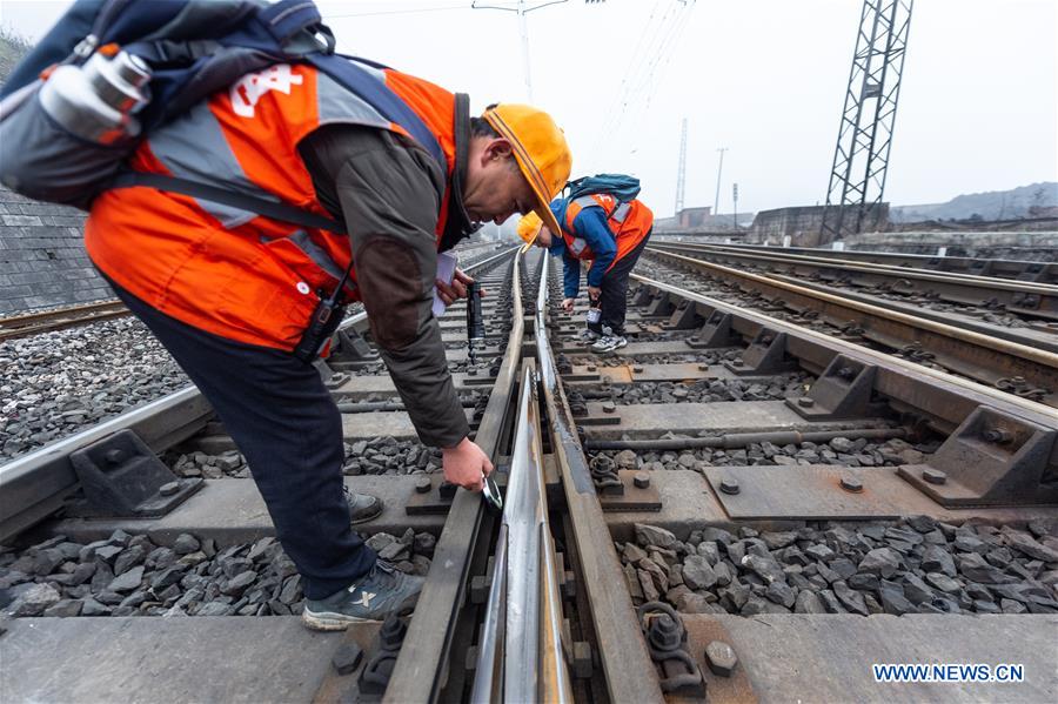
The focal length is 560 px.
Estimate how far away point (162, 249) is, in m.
0.972
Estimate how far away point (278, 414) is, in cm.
114.3
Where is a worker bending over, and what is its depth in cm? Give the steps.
Position in the image: (292, 270)
Endpoints: (306, 623), (334, 82)
Span in pixels = √((334 − 306)² + (623 − 82)²) = 542 px
Real span ≈ 99.1 cm
Depth = focal length × real span ÷ span in pixels = 560 × 99.1 ÷ 542 = 102.4 cm
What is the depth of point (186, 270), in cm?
97.6
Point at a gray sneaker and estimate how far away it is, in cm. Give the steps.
Position in the image: (365, 599)
Endpoints: (302, 622), (423, 578)
Span in pixels = √((423 − 302)² + (622 − 578)²) = 129 px
Real span ≈ 27.6 cm
Depth = focal length × real span ÷ span in pixels = 560 × 27.6 ÷ 129 = 119.8 cm
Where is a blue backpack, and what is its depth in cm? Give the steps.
Position in the image: (604, 186)
Endpoints: (566, 187), (638, 186)
Span in pixels = √((638 − 566)² + (187 − 186)²) = 72 px
Real span ≈ 44.9 cm
Depth = focal length × real span ÷ span in pixels = 560 × 44.9 ÷ 72 = 349.2 cm
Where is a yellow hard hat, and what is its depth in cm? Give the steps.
Position in the image: (535, 152)
Endpoints: (513, 104), (558, 230)
Span in pixels = √((558 − 513)² + (230 − 104)²) = 134 px
Real span ≈ 28.3 cm
Depth = focal length × real span ÷ span in pixels = 560 × 28.3 ÷ 134 = 118.3 cm
